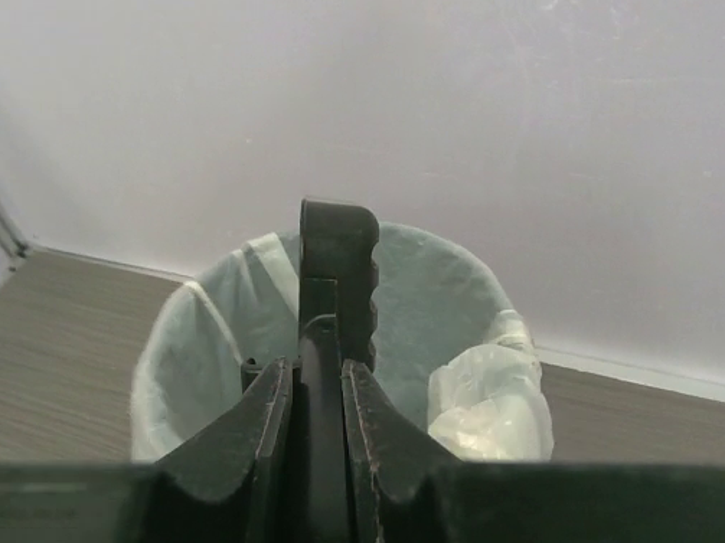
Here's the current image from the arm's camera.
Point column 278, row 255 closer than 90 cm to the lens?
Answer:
Yes.
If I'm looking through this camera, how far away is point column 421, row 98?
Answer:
50.3 cm.
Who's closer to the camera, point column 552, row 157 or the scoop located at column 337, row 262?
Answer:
The scoop located at column 337, row 262.
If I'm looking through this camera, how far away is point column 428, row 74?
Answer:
48.6 cm.
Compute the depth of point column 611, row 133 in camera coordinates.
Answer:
47.2 cm.
